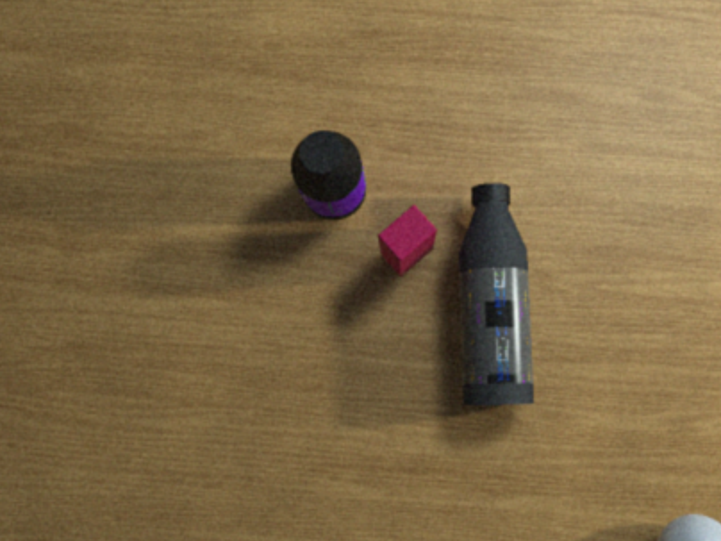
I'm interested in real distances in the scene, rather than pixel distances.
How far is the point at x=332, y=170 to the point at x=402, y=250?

0.073 m

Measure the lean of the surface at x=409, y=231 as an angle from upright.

90 degrees

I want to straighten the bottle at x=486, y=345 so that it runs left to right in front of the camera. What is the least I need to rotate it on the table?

89 degrees

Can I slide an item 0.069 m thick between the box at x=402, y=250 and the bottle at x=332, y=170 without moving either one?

No

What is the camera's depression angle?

81 degrees

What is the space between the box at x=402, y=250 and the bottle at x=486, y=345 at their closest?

0.019 m

